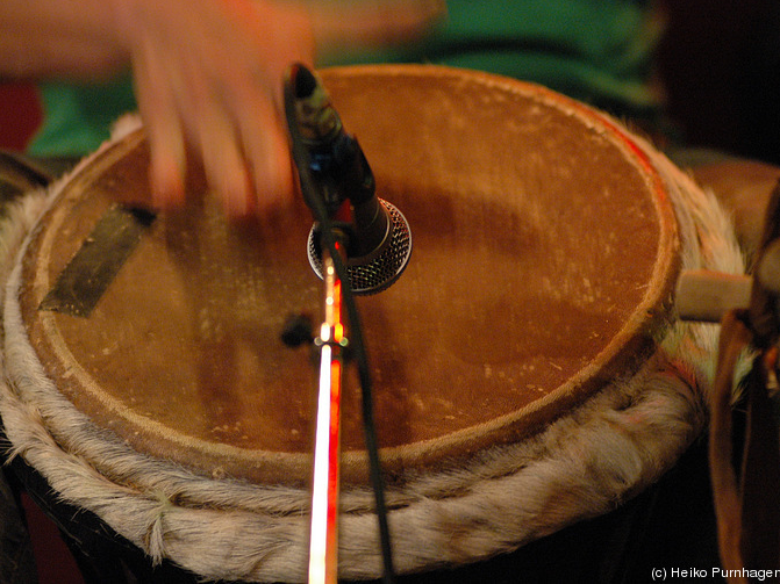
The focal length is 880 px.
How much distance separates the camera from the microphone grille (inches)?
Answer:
17.8 inches
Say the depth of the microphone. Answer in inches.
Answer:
15.7 inches
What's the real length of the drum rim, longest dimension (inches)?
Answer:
12.7 inches
